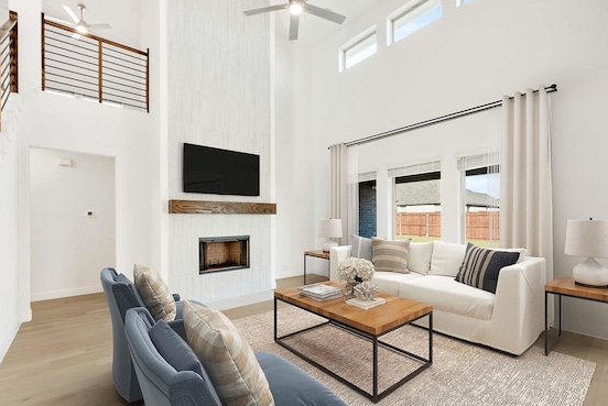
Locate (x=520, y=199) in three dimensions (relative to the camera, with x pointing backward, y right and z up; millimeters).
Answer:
(-3316, 2384, 33)

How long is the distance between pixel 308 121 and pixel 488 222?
396 centimetres

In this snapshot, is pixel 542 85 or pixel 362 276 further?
pixel 542 85

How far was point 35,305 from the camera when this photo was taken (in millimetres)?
4040

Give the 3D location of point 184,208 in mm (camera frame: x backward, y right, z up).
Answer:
(-4061, -1589, -79)

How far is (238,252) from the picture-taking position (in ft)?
15.6

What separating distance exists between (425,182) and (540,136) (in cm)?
154

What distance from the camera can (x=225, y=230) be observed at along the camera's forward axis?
178 inches

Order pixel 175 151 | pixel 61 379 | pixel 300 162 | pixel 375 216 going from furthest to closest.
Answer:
pixel 300 162 > pixel 375 216 > pixel 175 151 > pixel 61 379

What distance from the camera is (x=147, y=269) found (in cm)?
204

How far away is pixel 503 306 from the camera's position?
8.32 ft

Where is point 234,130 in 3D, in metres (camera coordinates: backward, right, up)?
(-4.71, -1.07, 1.11)

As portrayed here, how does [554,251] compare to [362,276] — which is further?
[554,251]

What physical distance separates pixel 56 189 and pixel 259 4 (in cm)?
426

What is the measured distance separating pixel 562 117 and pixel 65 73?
6.77 m

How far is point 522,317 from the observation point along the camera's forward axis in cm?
246

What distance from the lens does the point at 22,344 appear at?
281 centimetres

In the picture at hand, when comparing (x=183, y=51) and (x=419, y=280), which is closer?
(x=419, y=280)

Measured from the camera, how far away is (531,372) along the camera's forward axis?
7.33 feet

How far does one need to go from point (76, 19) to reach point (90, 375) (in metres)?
4.96

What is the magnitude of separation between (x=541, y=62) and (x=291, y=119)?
13.2 ft

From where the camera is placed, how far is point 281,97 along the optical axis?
6.08m

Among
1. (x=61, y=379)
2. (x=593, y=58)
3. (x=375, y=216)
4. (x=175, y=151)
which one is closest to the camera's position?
(x=61, y=379)
